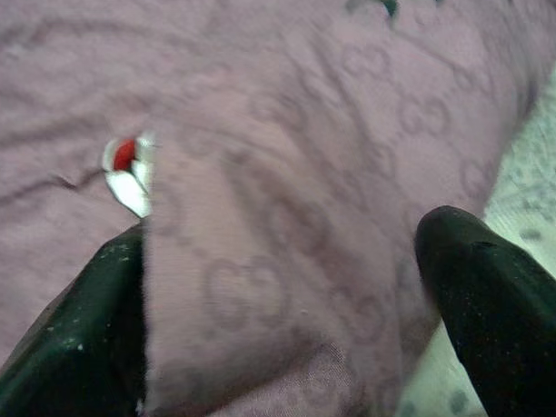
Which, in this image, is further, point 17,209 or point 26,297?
point 17,209

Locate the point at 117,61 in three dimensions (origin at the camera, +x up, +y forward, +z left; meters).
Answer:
(0.089, 0.224, 0.097)

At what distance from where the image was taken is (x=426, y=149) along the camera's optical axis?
117 mm

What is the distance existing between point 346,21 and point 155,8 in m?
0.183

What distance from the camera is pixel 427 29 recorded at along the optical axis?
5.37 inches

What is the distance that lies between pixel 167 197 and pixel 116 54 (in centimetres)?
20.6

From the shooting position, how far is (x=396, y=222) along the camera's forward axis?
0.336ft

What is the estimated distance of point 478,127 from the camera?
0.420ft

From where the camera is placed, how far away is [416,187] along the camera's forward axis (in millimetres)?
111

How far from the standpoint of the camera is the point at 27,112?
211 mm

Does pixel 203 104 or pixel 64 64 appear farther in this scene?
pixel 64 64

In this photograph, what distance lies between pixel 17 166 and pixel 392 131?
0.601ft

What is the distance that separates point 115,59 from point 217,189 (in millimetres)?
203

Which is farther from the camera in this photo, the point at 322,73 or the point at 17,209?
the point at 17,209

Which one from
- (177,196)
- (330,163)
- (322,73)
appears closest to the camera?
(177,196)

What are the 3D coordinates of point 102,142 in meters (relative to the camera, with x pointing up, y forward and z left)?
(0.033, 0.186, 0.088)

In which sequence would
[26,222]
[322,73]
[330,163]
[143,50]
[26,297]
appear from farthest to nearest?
[143,50] → [26,222] → [26,297] → [322,73] → [330,163]

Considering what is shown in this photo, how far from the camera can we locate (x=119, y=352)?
6.3cm

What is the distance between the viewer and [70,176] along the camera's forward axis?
0.581 feet

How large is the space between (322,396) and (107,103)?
192mm

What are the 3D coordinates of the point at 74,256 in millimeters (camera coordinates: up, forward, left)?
(-19, 144, 79)

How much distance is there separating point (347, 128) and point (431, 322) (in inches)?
2.27

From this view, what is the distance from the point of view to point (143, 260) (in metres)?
0.073
